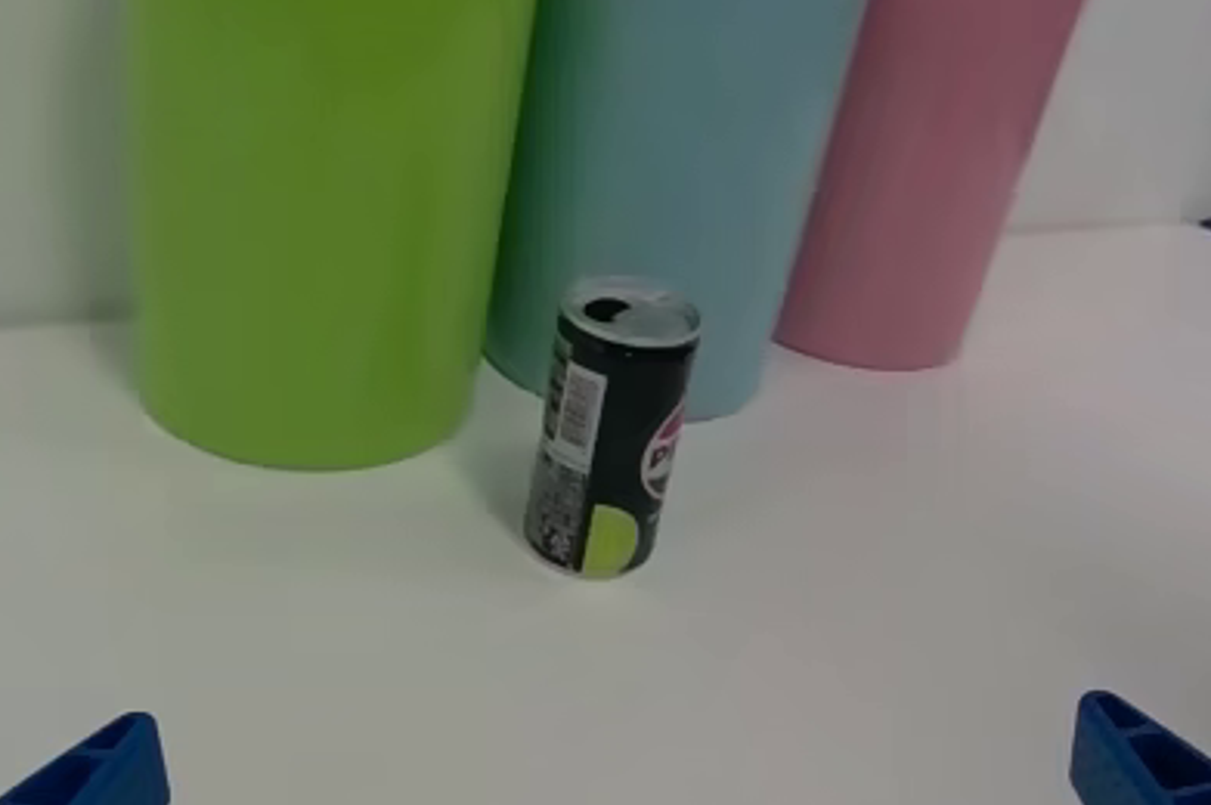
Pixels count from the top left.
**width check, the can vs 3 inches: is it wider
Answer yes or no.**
No.

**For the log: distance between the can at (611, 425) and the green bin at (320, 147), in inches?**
About 5.6 inches apart.

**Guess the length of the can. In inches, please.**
around 4.4 inches

